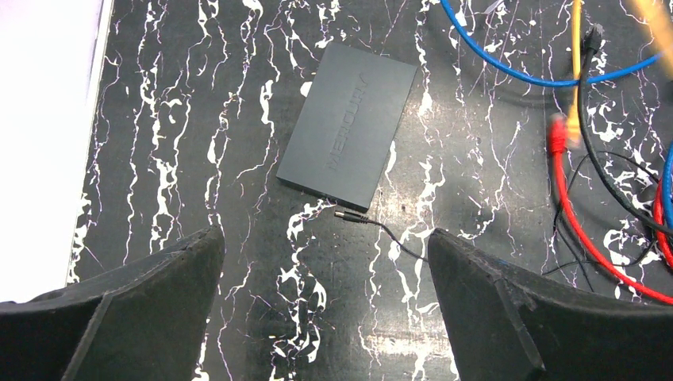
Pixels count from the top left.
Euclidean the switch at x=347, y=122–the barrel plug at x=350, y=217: 0.097 metres.
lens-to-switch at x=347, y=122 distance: 0.350 metres.
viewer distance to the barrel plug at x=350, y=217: 0.357 metres.
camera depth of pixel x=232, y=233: 0.367 metres.
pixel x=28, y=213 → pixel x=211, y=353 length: 0.252 metres.
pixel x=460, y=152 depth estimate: 0.364 metres.
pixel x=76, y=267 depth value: 0.372 metres.
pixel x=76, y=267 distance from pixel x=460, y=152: 0.436 metres.
